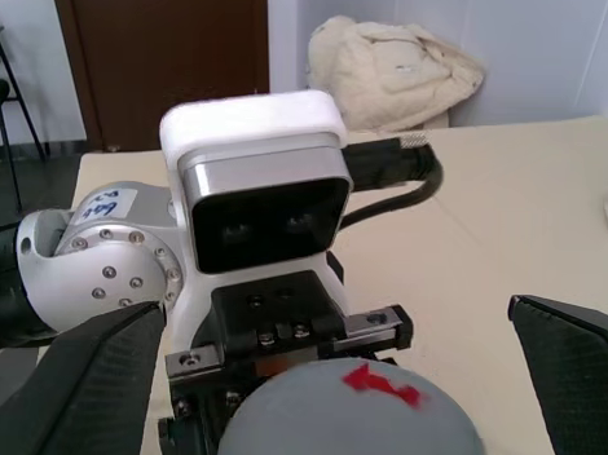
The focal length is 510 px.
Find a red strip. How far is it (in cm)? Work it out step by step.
Pixel: (361, 379)
Opposite edges: (352, 371), (418, 406)
Apparent size = sqrt((418 - 352)**2 + (406 - 371)**2) = 75 px
Real size ~ 1.3 cm
Distance = focal length * real size / apparent size = 510 * 1.3 / 75 = 8.8 cm
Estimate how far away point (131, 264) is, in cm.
21.7
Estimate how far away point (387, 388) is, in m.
0.091
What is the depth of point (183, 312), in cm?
17.2
